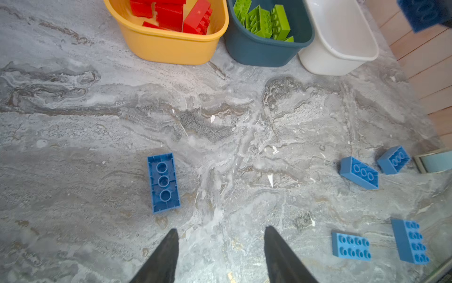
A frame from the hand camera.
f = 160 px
(1) Along the camera's depth axis, is the blue brick near (160, 163) closer or farther than the light blue lego near (394, 159)?
Solution: closer
(2) On the image's horizontal axis, does the light blue lego near (394, 159) fall left or right of the yellow tub near (157, 45)?
Solution: right
(3) Seen from the wrist camera, is moving the light blue lego near (394, 159) toward the blue brick near (160, 163) a move to the right or to the left?
Solution: left
(4) Would the blue brick near (160, 163) be narrow enough to fit between fingers spread 6.1 cm apart? Yes or no?
Solution: yes
(5) Please state whether the yellow tub near (157, 45) is down or up from the light blue lego near (394, 159) in the image frame.
Solution: up
